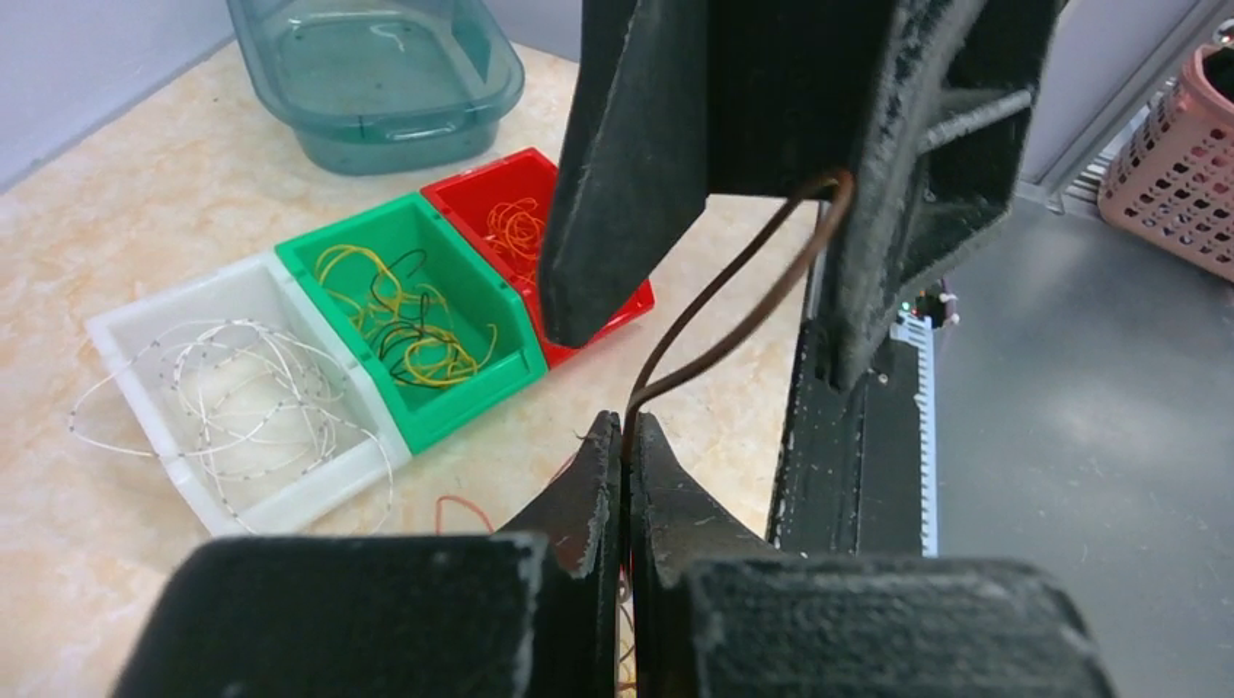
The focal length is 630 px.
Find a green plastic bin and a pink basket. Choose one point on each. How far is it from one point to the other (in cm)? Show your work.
Green plastic bin: pixel (396, 229), depth ≈ 50.7 cm
Pink basket: pixel (1167, 188), depth ≈ 73.2 cm
Gap in the image plane ≈ 82.9 cm
Depth gap = 73.2 - 50.7 = 22.5 cm
Straight-line distance = sqrt(gap in the image plane^2 + depth gap^2) = sqrt(82.9^2 + 22.5^2) = 85.9 cm
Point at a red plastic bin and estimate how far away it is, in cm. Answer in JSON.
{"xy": [515, 181], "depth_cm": 57.2}
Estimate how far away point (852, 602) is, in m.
0.03
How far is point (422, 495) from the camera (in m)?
0.45
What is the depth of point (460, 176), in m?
0.54
